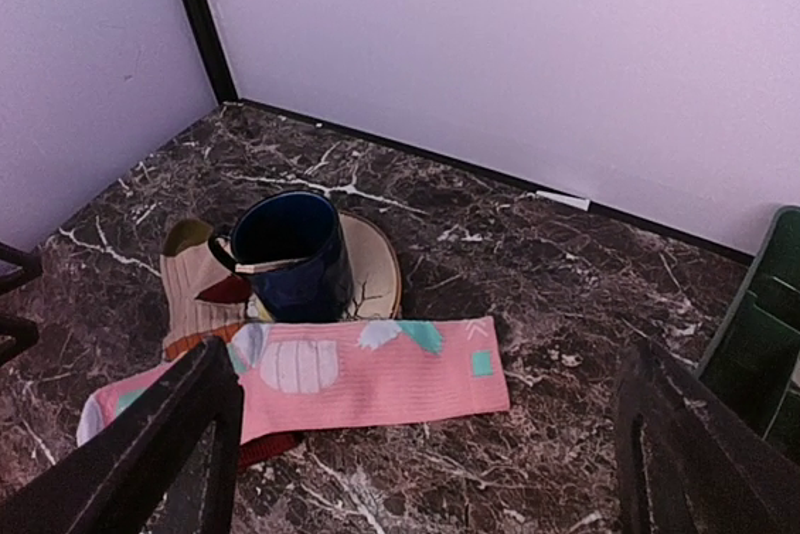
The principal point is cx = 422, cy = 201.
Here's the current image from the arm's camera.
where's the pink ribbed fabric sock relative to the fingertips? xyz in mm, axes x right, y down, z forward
(-34, 97, 263)
